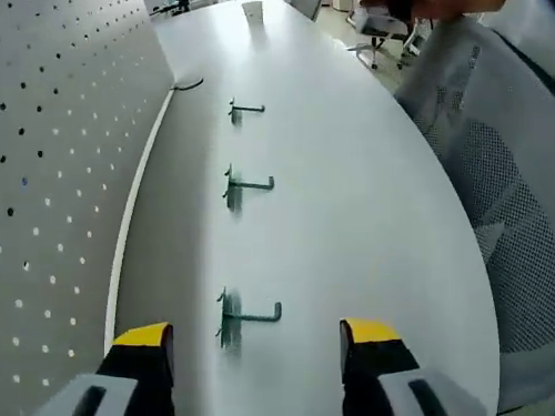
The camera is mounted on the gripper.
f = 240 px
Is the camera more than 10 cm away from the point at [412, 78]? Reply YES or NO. YES.
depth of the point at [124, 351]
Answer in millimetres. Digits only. 68
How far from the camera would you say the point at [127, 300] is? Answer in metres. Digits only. 0.168
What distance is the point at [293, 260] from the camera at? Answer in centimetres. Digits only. 18.1
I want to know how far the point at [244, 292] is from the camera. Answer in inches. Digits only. 6.7
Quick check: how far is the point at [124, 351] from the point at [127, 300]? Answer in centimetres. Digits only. 12.6
